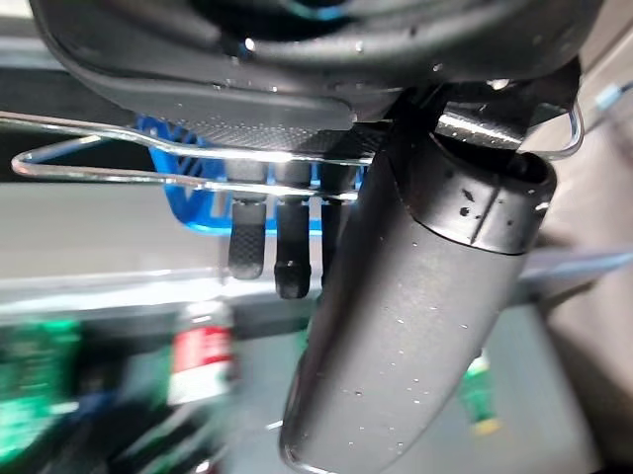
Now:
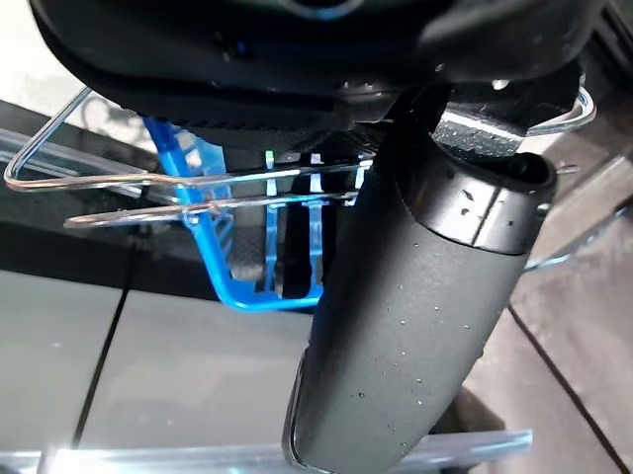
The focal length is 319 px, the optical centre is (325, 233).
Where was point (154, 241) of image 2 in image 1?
hidden
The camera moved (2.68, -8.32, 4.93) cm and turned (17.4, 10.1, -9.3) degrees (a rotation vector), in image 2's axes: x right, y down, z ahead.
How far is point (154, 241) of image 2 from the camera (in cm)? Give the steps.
Match in image 1: hidden, so can't triangulate
Estimated depth: about 62.4 cm
